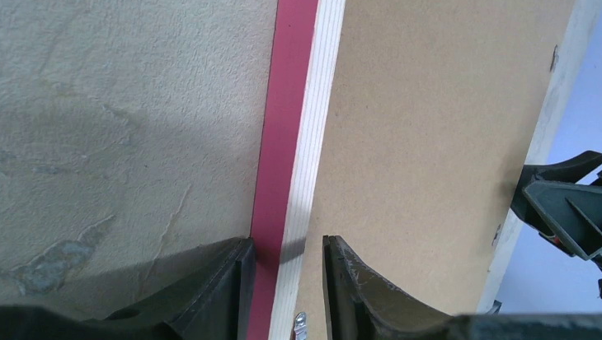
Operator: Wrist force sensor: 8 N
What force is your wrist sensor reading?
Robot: My wrist force sensor is reading 8 N.
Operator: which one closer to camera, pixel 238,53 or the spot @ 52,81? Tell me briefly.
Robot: Looks like the spot @ 52,81.
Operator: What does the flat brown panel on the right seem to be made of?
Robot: Cardboard or fibreboard
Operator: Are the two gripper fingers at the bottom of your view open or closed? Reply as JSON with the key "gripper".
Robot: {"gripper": "open"}
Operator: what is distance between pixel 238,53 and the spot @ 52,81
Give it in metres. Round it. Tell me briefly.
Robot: About 0.06 m.
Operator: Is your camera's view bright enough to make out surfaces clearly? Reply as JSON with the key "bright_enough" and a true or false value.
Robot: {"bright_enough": true}
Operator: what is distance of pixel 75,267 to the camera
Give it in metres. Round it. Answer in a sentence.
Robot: The camera is 0.10 m from pixel 75,267.
